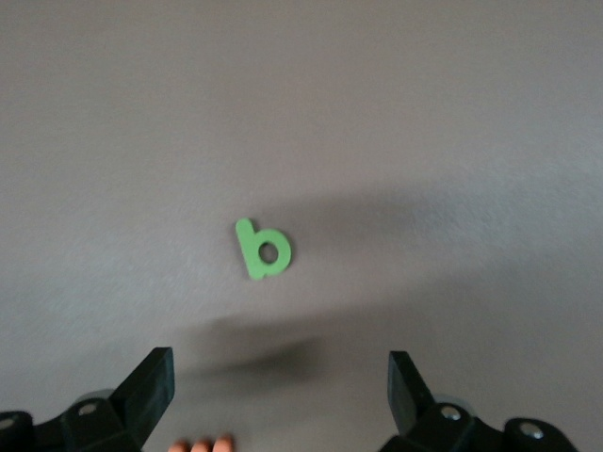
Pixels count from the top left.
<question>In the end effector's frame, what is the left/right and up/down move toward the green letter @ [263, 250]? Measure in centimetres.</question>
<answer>It's 1.2 centimetres left and 4.8 centimetres up in the gripper's frame.</answer>
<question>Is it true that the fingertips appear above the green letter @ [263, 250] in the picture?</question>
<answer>No.</answer>
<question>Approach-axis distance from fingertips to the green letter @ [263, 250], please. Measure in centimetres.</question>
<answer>The green letter @ [263, 250] is 4.1 centimetres ahead.</answer>
